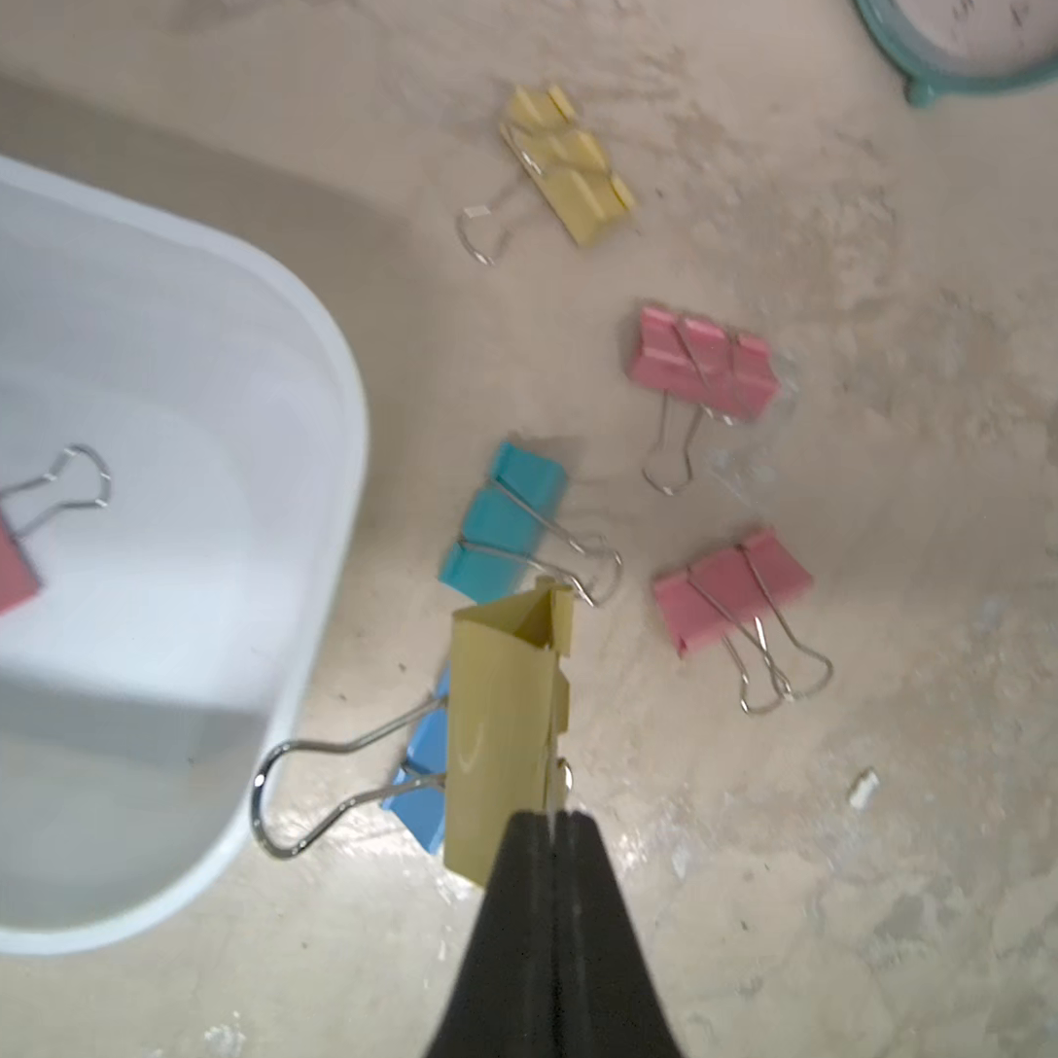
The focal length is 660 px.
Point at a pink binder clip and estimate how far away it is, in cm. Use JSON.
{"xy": [740, 583], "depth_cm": 23.6}
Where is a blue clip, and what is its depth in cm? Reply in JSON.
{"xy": [416, 807], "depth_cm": 21.6}
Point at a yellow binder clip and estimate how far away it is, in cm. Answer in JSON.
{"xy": [558, 151], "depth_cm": 23.0}
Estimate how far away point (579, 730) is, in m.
0.237
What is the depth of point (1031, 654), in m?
0.269
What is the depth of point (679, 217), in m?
0.254
